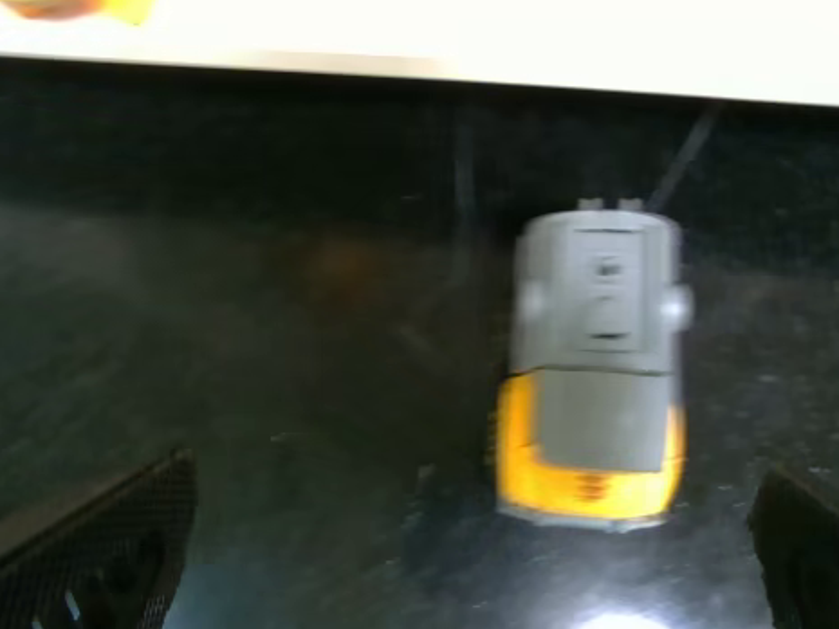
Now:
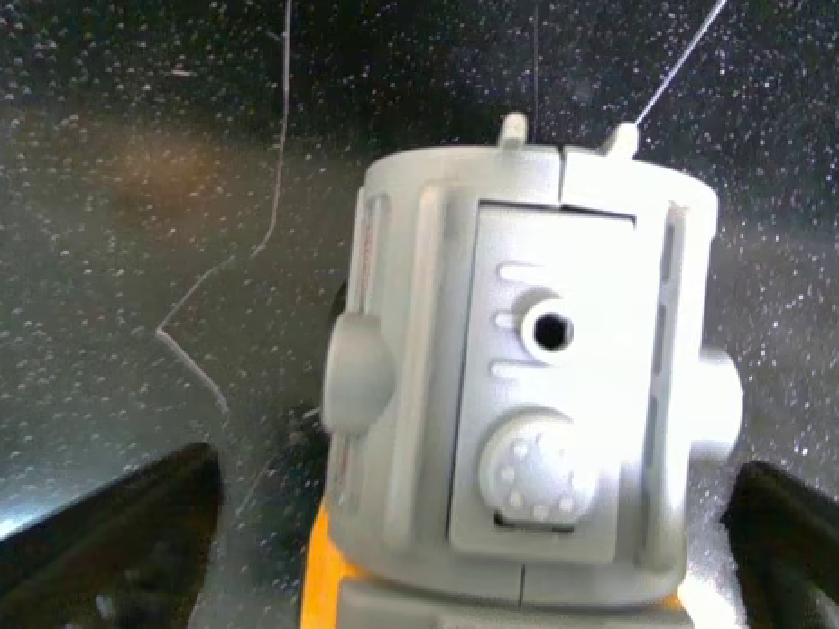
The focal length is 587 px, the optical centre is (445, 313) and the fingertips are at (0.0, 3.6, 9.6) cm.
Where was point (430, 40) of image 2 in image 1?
[541, 175]
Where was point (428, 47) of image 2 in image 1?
[540, 179]
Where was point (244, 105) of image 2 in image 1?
[439, 212]
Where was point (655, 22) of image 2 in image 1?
[659, 157]
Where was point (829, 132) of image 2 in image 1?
[761, 206]
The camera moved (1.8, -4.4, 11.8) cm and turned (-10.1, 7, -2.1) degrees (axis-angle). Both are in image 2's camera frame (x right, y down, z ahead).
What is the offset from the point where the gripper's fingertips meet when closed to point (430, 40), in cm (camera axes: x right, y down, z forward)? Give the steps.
In image 1: (541, 175)
Lens distortion: small
With the camera's turn undone = (541, 175) rotated by (10.1, -7, 2.1) degrees = (479, 65)
Parallax in x = 479 - 430 = 49 px
Pixels from centre = 479 - 445 = 34 px
Depth = (focal length × move right - pixels from centre × move ahead) / parallax = (587 × 1.8 - 34 × 11.8) / 49 = (1056.6 - 401.2) / 49 = 655.4 / 49 = 13.4 cm
Right of the camera = (x - centre x) × depth / focal length = (430 - 445) × 13.4 / 587 = -0.3 cm
Down from the camera = (y - centre y) × depth / focal length = (40 - 313) × 13.4 / 587 = -6.2 cm
Offset = (right, down, depth) - fingertips = (-0.3, -6.2, 13.4) - (0.0, 3.6, 9.6) = (-0.3, -9.8, 3.8) cm
If I closed now, would that point be between the fingertips? no
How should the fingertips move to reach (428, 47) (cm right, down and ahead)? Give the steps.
In image 1: (540, 179)
Lens distortion: small
With the camera's turn undone = (540, 179) rotated by (10.1, -7, 2.1) degrees = (478, 69)
Parallax in x = 478 - 428 = 50 px
Pixels from centre = 478 - 445 = 33 px
Depth = (focal length × move right - pixels from centre × move ahead) / parallax = (587 × 1.8 - 33 × 11.8) / 50 = (1056.6 - 389.4) / 50 = 667.2 / 50 = 13.3 cm
Right of the camera = (x - centre x) × depth / focal length = (428 - 445) × 13.3 / 587 = -0.4 cm
Down from the camera = (y - centre y) × depth / focal length = (47 - 313) × 13.3 / 587 = -6.0 cm
Offset = (right, down, depth) - fingertips = (-0.4, -6.0, 13.3) - (0.0, 3.6, 9.6) = (-0.4, -9.6, 3.7) cm
If I closed now, would that point be between the fingertips? no
